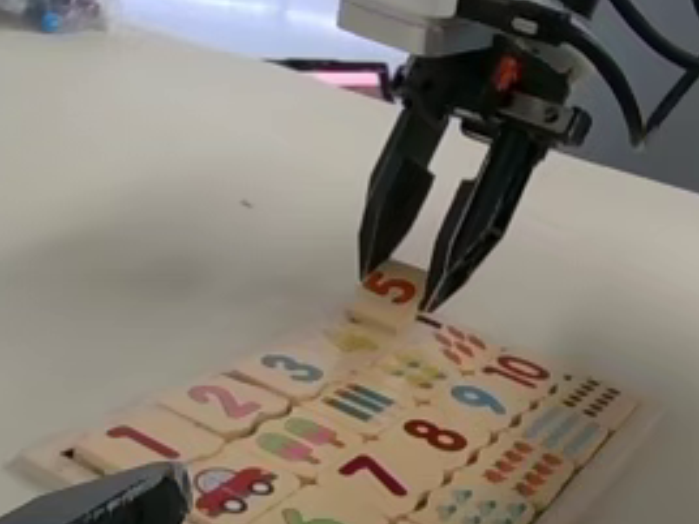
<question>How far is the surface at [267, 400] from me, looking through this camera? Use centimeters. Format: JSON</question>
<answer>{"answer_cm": 32.4}</answer>
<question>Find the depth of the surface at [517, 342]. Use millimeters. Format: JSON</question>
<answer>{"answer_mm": 423}</answer>
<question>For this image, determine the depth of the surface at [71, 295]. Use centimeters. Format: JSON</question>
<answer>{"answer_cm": 37.6}</answer>
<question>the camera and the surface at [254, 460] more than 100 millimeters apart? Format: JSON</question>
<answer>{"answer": true}</answer>
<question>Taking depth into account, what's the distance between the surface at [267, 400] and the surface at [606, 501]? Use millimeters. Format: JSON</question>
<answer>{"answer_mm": 111}</answer>
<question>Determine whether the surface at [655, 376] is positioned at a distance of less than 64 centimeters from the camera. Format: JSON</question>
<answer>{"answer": true}</answer>
